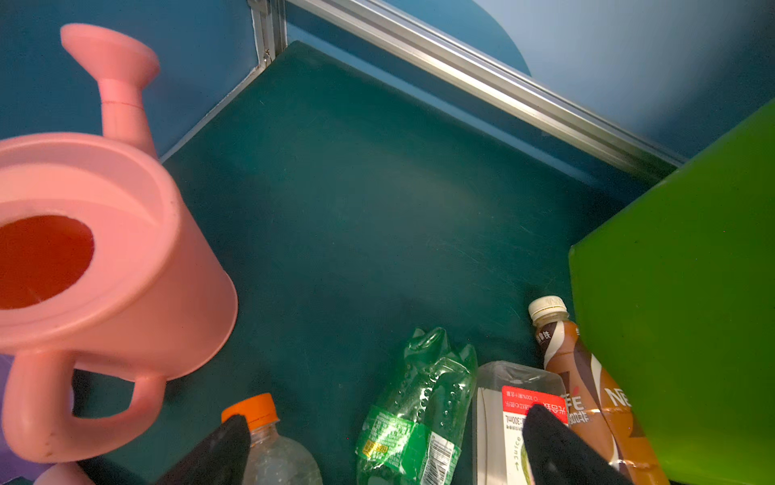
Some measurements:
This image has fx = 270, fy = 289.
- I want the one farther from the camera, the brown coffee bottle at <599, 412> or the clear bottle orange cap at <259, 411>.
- the brown coffee bottle
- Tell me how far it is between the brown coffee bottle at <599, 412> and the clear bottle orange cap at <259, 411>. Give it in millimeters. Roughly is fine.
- 245 mm
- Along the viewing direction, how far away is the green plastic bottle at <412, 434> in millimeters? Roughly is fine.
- 188 mm
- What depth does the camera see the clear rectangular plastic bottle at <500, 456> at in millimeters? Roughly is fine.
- 191 mm
